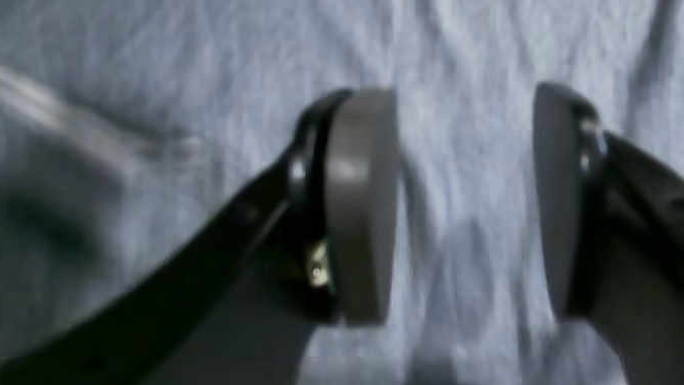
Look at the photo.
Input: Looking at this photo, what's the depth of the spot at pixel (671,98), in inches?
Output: I'd estimate 9.2 inches.
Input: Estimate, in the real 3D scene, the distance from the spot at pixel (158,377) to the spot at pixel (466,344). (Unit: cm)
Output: Estimated: 17.8 centimeters.
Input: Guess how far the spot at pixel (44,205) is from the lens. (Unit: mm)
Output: Close to 280 millimeters.
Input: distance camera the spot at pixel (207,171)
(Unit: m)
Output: Roughly 0.269 meters from the viewpoint.
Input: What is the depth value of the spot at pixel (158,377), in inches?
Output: 2.4 inches or so.
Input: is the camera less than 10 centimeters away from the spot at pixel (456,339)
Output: no
